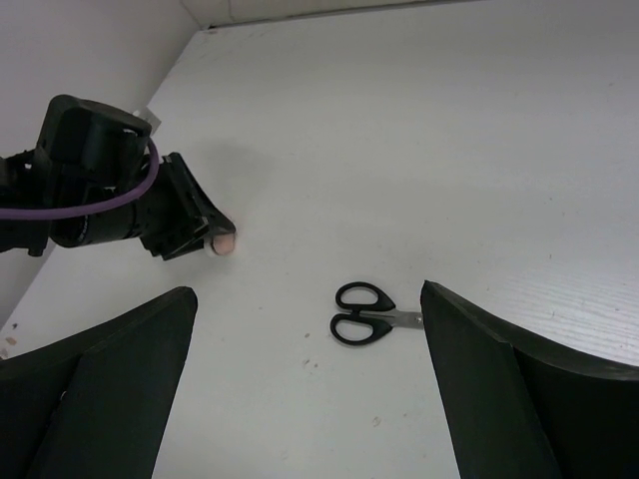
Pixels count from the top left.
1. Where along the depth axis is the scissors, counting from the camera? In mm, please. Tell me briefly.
383 mm or so.
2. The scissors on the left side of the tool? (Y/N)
N
